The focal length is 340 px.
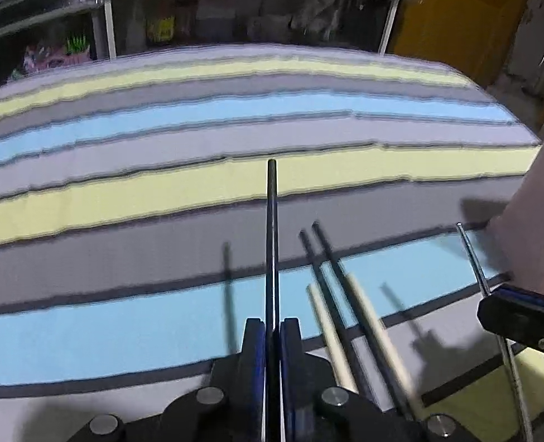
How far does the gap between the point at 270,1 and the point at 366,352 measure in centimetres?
146.6

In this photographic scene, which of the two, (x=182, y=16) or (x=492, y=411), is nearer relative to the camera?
(x=492, y=411)

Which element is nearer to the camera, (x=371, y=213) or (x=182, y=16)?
(x=371, y=213)

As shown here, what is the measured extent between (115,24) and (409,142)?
3.265 feet

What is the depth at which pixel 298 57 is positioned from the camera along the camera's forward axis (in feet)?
1.400

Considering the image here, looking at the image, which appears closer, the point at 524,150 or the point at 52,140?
the point at 52,140

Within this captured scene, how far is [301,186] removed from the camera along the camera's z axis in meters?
0.249

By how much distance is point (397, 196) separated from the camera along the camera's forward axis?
25.4 centimetres

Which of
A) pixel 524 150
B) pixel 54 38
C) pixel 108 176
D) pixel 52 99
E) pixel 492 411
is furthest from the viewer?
pixel 54 38

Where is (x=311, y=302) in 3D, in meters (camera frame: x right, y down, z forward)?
(0.022, 0.046, 0.188)

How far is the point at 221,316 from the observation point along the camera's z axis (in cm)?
17.6

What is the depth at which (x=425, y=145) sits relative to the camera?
1.029ft

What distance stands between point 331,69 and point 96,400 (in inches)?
16.87

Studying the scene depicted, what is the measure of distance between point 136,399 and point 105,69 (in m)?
0.392

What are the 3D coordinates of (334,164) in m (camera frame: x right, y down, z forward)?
(0.050, -0.046, 0.271)

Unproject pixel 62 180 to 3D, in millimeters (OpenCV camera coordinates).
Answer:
(-163, -34, 231)

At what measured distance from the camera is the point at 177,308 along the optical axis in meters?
0.176

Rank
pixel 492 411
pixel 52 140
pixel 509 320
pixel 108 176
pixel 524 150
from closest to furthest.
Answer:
pixel 509 320
pixel 492 411
pixel 108 176
pixel 52 140
pixel 524 150

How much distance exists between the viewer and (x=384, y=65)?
1.512ft

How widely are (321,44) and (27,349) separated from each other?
5.061 feet

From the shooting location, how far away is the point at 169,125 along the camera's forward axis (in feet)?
0.943

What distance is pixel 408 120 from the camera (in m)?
0.346

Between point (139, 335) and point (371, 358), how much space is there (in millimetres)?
124
